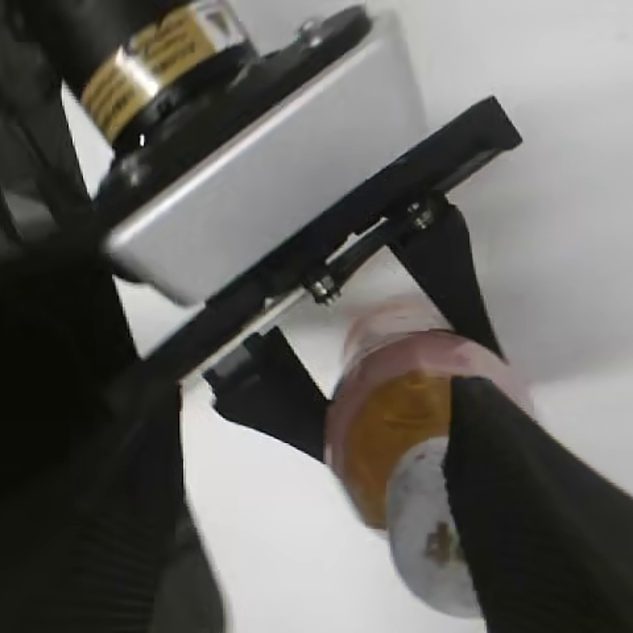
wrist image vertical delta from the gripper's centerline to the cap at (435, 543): down by 0.8 inches
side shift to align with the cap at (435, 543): right by 0.8 inches
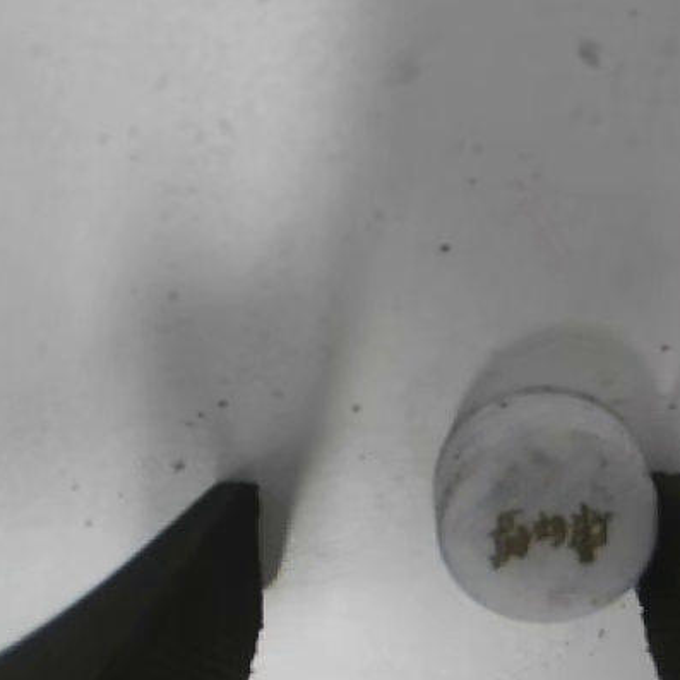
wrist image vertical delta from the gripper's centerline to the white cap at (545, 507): up by 0.5 inches
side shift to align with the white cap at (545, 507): right by 0.4 inches
